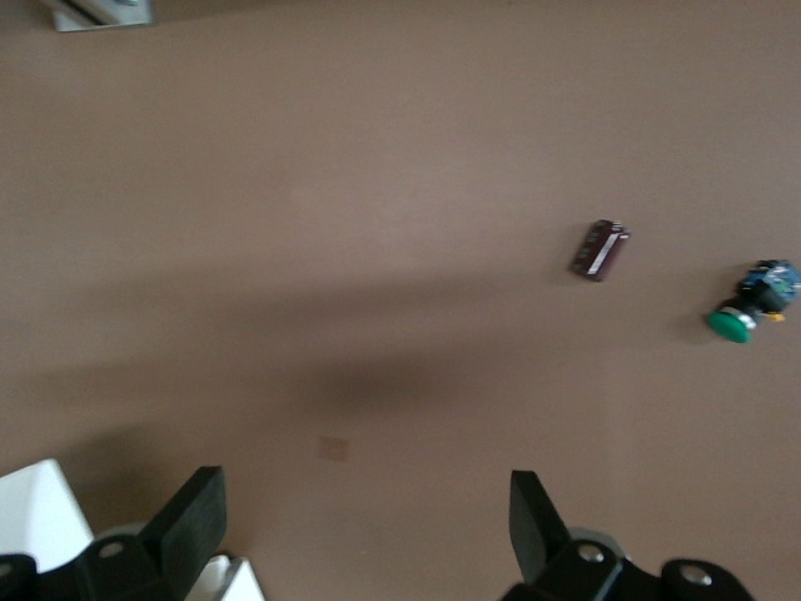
Query: From the wrist cam's point of view, where is the green-capped button relative to the gripper's aim, horizontally and vertically?
Result: right by 0.330 m, up by 0.027 m
Query: Along the direction of approach, how far does the green-capped button lie ahead of the tips?
Result: 0.276 m
